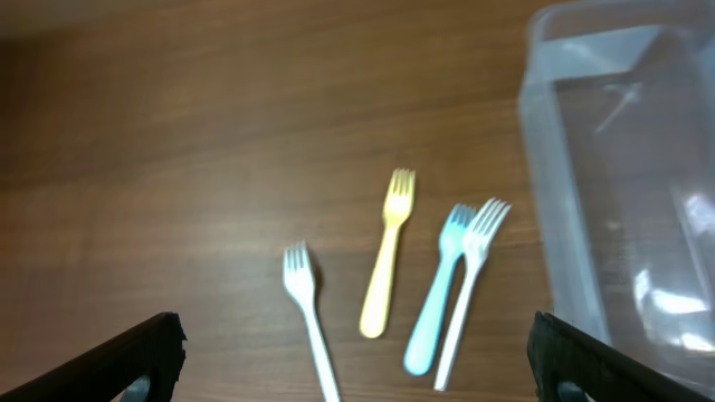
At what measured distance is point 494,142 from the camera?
0.365 meters

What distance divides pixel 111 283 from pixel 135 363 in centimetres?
40.7

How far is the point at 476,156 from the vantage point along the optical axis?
0.364 metres

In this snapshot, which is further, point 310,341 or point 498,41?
point 498,41

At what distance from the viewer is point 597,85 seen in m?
0.360

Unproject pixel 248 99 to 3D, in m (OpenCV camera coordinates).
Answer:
(-0.135, -0.126, 0.447)

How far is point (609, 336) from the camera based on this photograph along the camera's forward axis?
29.1cm

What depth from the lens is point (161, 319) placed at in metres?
0.086

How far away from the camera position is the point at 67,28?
1.869ft

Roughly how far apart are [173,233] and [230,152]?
0.113m

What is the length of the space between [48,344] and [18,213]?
188 millimetres

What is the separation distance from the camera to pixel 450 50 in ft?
1.344

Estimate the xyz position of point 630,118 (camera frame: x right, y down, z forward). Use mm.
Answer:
(261, -79, 343)

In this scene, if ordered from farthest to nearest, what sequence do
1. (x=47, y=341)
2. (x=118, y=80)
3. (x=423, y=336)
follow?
(x=118, y=80) > (x=47, y=341) > (x=423, y=336)

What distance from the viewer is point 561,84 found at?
0.366 metres

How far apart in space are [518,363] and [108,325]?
1.358 ft

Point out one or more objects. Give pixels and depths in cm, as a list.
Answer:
- white fork (307,318): 34.0 cm
- yellow fork (389,256): 34.1 cm
- blue fork (435,292): 32.7 cm

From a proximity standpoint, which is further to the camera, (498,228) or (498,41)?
(498,41)
